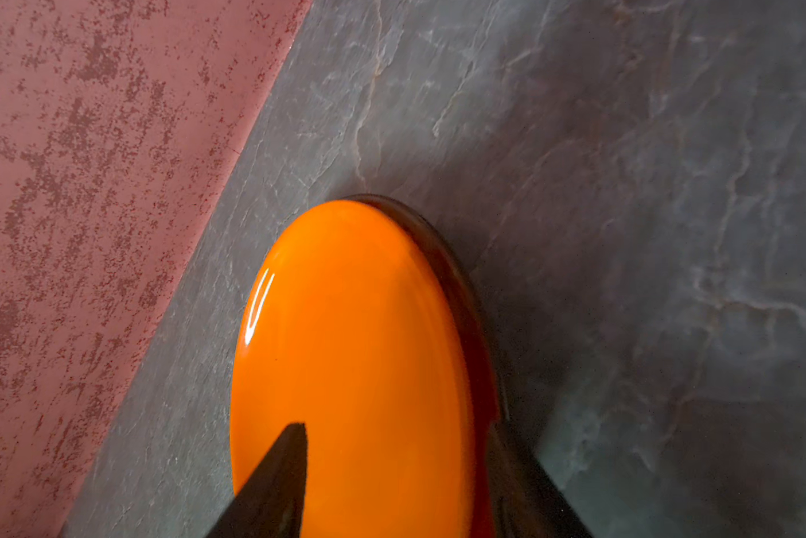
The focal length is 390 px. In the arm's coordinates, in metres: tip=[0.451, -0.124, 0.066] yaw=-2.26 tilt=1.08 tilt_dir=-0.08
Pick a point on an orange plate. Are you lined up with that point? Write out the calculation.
Orange plate: at (354, 356)
Going straight down, the gripper lands at: (507, 430)
Gap right in the image ≈ -0.055 m
Gap up in the image ≈ 0.023 m
Image right, in the arm's axes = (cos(yaw), sin(yaw)) = (cos(-2.26), sin(-2.26)) = (-0.636, -0.772)
Image up, in the arm's axes = (-sin(yaw), cos(yaw)) = (0.772, -0.636)
Move = gap right × image right + gap up × image up = -0.055 × (-0.636, -0.772) + 0.023 × (0.772, -0.636) = (0.053, 0.028) m
Goal = tip + move = (0.451, -0.124) + (0.053, 0.028) = (0.504, -0.096) m
Distance to move = √(0.053² + 0.028²) = 0.060 m
Lined up (within 0.02 m)? 0.060 ≥ 0.02, so no
